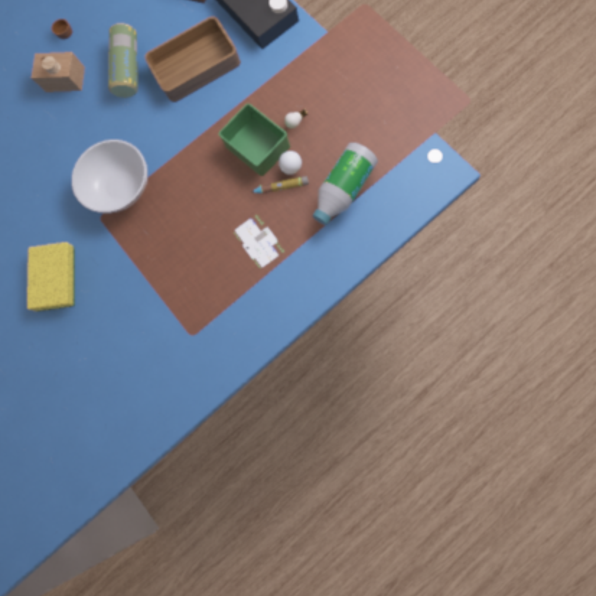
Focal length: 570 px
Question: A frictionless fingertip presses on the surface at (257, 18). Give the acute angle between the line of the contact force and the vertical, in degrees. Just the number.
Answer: 0

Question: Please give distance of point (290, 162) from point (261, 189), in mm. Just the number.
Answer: 72

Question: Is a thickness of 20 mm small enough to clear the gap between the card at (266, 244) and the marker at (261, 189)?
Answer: Yes.

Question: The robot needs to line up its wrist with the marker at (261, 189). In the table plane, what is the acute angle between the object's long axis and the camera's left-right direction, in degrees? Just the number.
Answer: 10

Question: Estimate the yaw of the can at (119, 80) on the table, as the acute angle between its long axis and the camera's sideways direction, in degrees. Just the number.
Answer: 85

